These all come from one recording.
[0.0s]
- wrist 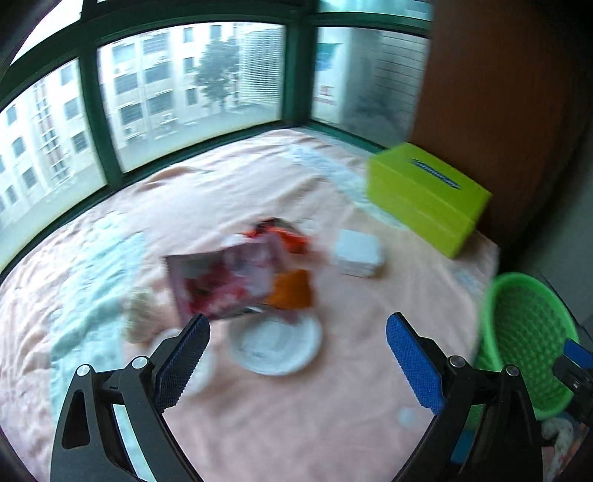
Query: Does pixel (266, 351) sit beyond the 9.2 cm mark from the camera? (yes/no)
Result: Yes
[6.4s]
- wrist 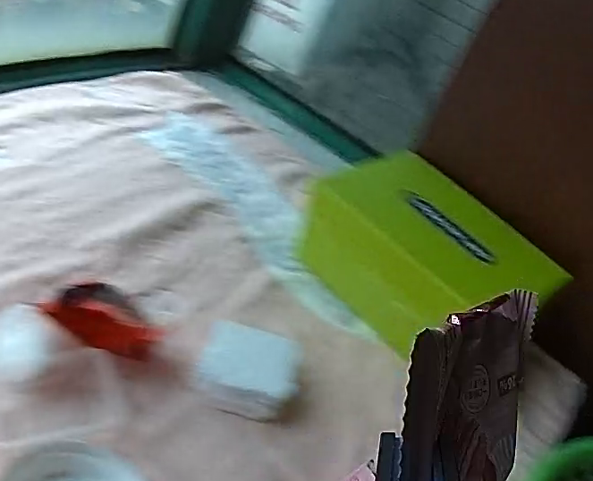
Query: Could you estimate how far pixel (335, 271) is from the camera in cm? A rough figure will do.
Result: 49 cm
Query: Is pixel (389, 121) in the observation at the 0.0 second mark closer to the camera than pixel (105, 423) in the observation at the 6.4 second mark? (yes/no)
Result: No
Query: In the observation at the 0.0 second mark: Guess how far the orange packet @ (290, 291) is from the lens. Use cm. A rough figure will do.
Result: 22 cm
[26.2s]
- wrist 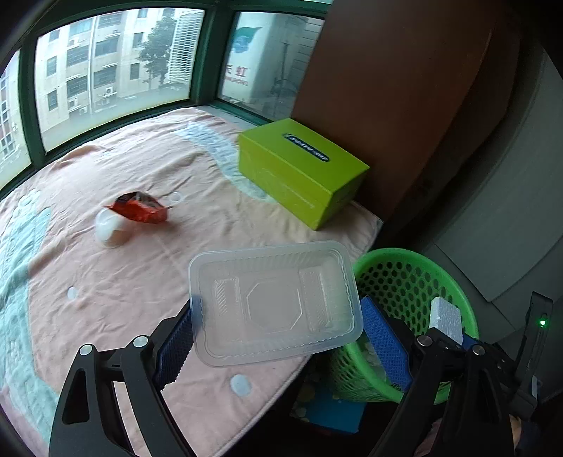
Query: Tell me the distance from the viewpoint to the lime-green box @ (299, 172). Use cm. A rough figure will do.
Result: 31 cm
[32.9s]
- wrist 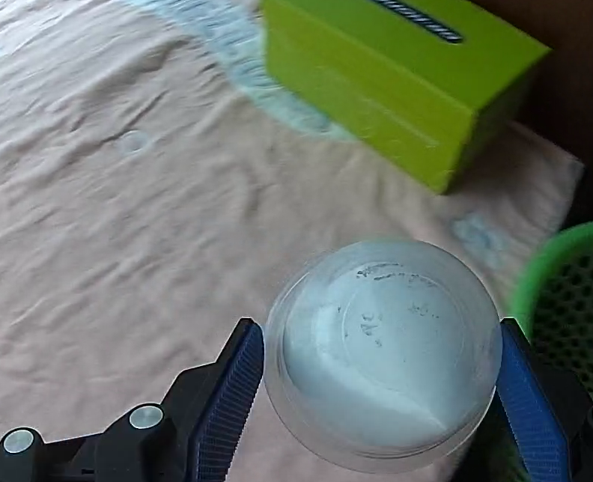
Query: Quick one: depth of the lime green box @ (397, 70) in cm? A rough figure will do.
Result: 29 cm
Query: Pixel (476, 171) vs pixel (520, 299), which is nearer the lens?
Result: Pixel (520, 299)
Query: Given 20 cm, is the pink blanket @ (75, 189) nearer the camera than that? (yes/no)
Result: No
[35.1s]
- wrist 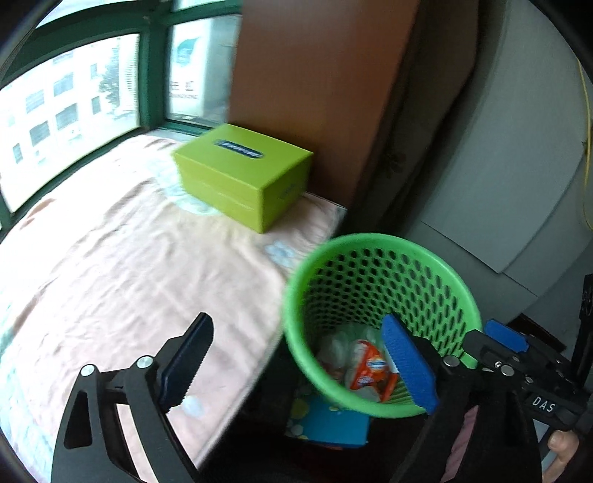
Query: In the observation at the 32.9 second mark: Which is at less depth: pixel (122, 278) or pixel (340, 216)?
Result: Pixel (122, 278)
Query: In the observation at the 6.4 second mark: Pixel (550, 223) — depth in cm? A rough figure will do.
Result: 49 cm
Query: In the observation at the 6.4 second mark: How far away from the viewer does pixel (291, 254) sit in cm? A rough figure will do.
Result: 53 cm
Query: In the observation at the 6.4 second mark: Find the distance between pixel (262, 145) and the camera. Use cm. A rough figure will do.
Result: 70 cm
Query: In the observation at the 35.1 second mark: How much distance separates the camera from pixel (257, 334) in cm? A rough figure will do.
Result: 24 cm
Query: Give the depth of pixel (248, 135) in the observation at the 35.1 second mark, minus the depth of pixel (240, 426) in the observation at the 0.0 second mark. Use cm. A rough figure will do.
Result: 20 cm
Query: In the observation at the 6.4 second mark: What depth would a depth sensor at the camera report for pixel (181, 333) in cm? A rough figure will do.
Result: 40 cm
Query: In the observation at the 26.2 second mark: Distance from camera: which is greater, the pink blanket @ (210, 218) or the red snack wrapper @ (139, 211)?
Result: The pink blanket
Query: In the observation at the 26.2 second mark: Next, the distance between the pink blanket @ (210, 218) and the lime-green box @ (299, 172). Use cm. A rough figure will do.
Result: 15 cm
